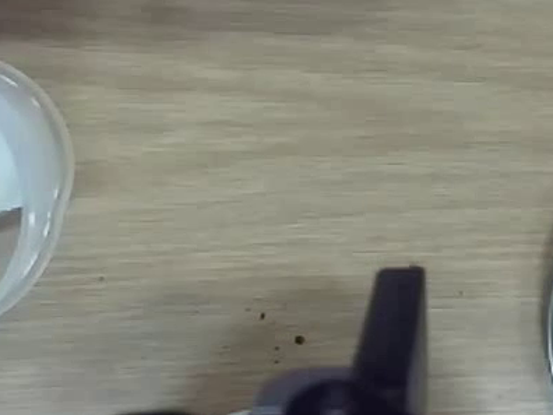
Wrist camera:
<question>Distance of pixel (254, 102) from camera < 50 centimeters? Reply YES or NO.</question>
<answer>YES</answer>
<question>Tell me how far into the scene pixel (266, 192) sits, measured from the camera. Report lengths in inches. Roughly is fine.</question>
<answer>roughly 15 inches</answer>
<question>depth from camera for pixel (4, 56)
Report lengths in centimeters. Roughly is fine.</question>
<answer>roughly 38 centimeters</answer>
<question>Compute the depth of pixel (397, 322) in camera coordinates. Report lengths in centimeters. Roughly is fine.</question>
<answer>roughly 14 centimeters</answer>
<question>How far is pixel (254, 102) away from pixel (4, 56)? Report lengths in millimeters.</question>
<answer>roughly 84 millimeters</answer>
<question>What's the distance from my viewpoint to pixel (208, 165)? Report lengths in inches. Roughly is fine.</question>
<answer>roughly 15 inches</answer>
